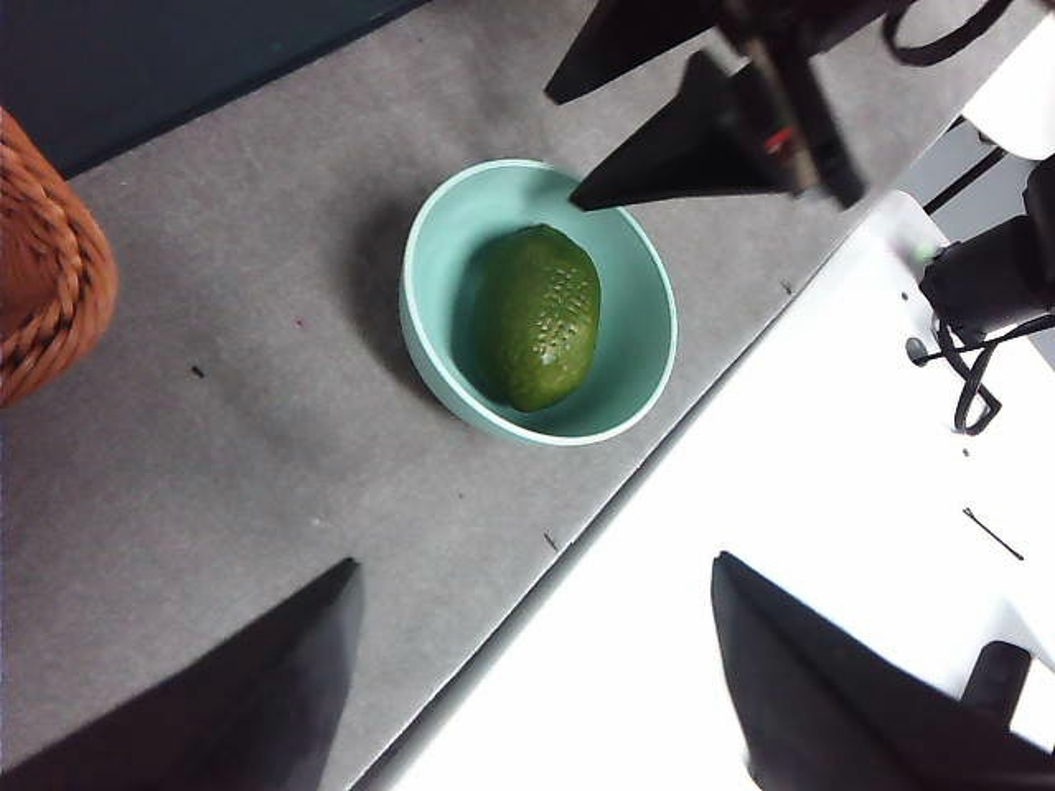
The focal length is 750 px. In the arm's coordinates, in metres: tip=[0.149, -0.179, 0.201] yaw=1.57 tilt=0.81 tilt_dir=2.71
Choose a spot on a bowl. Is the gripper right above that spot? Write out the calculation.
Bowl: at (492, 198)
Going straight down, the gripper lands at: (347, 637)
Gap right in the image: about 0.037 m
Gap up in the image: about 0.176 m
Image right, in the arm's axes = (cos(yaw), sin(yaw)) = (cos(1.57), sin(1.57)) = (0.001, 1.000)
Image up, in the arm's axes = (-sin(yaw), cos(yaw)) = (-1.000, 0.001)
Move = gap right * image right + gap up * image up = 0.037 * (0.001, 1.000) + 0.176 * (-1.000, 0.001) = (-0.176, 0.037) m
Target = tip + move = (0.149, -0.179) + (-0.176, 0.037) = (-0.027, -0.142) m
Length of the move = sqrt((-0.176)^2 + 0.037^2) = 0.180 m
Lined up (within 0.02 m)? 0.180 >= 0.02, so no
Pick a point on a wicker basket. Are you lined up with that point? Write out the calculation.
Wicker basket: at (56, 259)
Going straight down, the gripper lands at: (347, 637)
Gap right in the image: about -0.103 m
Gap up in the image: about 0.098 m
Image right, in the arm's axes = (cos(yaw), sin(yaw)) = (cos(1.57), sin(1.57)) = (0.001, 1.000)
Image up, in the arm's axes = (-sin(yaw), cos(yaw)) = (-1.000, 0.001)
Move = gap right * image right + gap up * image up = -0.103 * (0.001, 1.000) + 0.098 * (-1.000, 0.001) = (-0.098, -0.103) m
Target = tip + move = (0.149, -0.179) + (-0.098, -0.103) = (0.051, -0.282) m
Length of the move = sqrt((-0.098)^2 + (-0.103)^2) = 0.142 m
Lined up (within 0.02 m)? 0.142 >= 0.02, so no
